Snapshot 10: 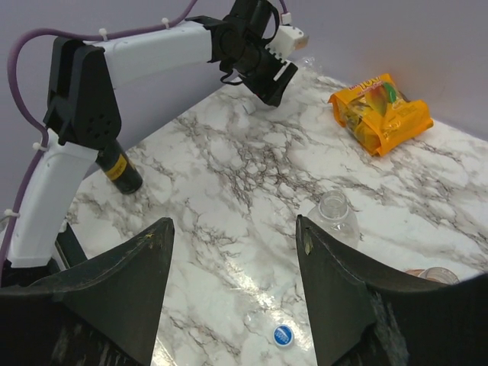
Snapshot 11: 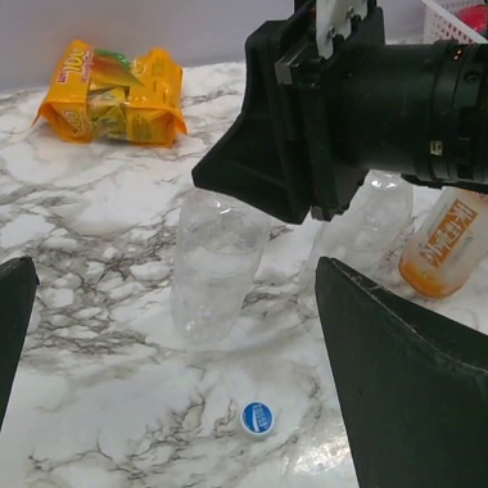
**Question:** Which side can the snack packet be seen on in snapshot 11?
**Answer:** Left

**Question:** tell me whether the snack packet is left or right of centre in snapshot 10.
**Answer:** Right

